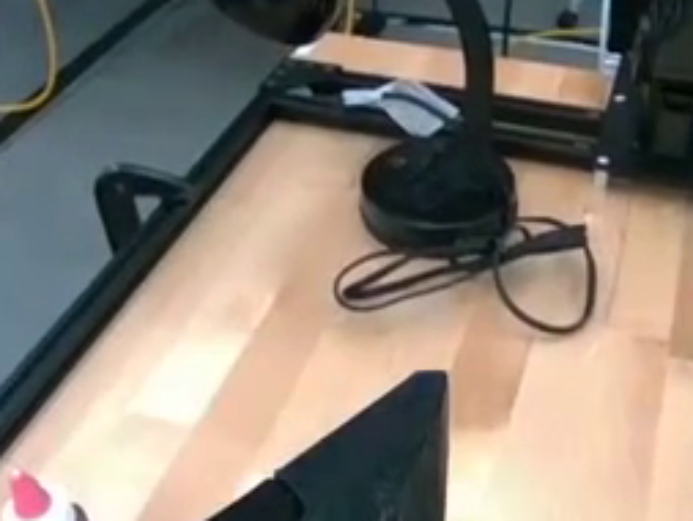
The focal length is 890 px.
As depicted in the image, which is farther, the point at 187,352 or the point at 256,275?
the point at 256,275

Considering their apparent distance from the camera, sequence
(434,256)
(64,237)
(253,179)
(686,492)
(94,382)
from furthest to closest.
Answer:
1. (64,237)
2. (253,179)
3. (434,256)
4. (94,382)
5. (686,492)

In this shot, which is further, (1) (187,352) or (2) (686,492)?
(1) (187,352)

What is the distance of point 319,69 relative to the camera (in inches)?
34.68

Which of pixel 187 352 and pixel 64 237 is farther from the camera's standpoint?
pixel 64 237

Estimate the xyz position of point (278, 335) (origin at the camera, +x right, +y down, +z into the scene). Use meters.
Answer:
(-0.044, 0.052, 0.635)

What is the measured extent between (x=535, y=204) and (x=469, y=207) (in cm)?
8.3

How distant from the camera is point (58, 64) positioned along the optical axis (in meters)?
2.721

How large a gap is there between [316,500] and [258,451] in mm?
501

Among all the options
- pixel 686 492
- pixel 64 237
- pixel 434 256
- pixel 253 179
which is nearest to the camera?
pixel 686 492

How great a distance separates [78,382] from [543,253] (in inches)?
13.13

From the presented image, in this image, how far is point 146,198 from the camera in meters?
0.808

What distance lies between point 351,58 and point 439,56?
0.295ft

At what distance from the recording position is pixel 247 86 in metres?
2.580

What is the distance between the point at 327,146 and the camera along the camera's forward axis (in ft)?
2.674

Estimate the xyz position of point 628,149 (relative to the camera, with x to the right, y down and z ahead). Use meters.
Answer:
(0.241, -0.095, 0.730)

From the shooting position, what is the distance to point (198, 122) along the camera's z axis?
8.037ft

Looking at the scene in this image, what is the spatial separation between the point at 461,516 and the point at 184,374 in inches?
8.37

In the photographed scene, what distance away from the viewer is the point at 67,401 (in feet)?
1.980

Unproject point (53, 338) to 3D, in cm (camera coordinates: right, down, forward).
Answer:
(-18.8, 5.1, 62.5)

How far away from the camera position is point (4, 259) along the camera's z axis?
6.739 ft

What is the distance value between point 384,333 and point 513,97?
31.6cm

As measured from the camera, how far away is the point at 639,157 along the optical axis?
728mm
